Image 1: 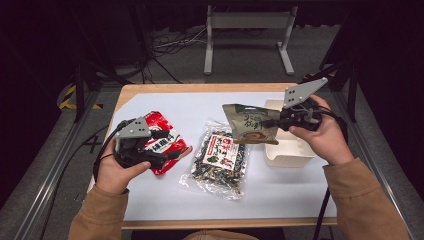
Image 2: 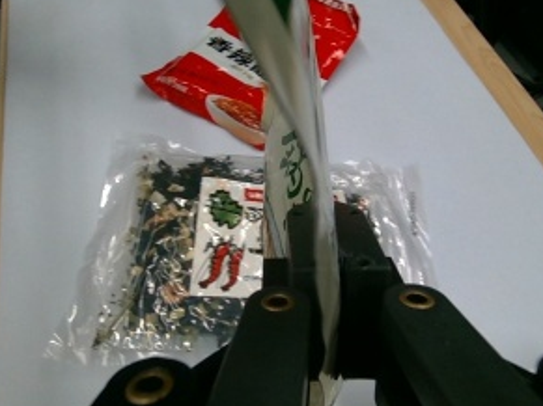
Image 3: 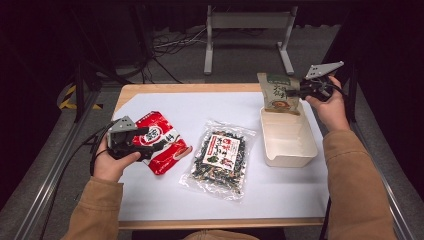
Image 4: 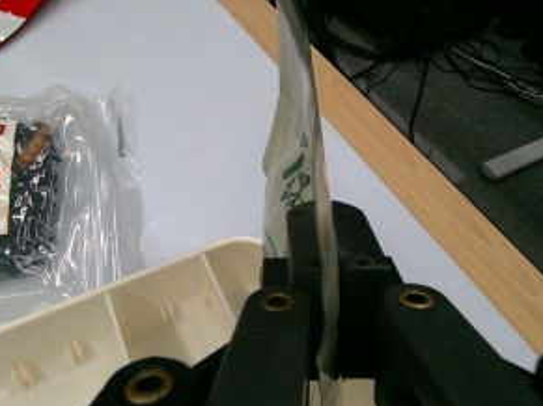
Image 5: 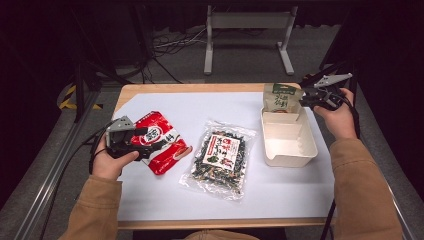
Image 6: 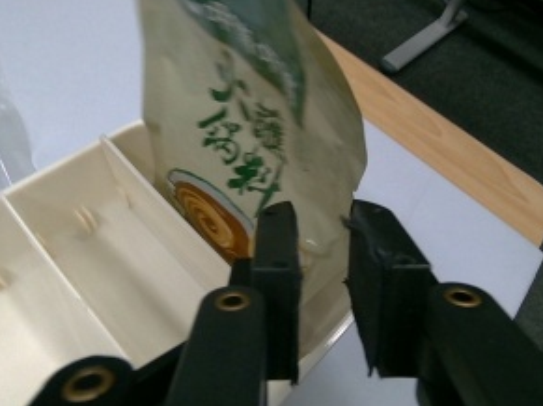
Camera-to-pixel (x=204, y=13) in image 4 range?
~0.444 metres.
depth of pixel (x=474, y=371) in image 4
~0.052 metres.
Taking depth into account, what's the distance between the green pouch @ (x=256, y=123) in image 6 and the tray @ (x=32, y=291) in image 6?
~0.147 metres.
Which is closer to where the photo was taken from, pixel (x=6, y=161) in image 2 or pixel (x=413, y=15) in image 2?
Pixel (x=6, y=161) in image 2.
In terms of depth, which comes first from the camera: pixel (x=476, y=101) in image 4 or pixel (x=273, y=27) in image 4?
Pixel (x=273, y=27) in image 4.
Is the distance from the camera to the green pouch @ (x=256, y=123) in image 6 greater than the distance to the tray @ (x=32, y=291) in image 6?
No.
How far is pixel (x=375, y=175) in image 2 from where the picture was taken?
~0.373 metres.
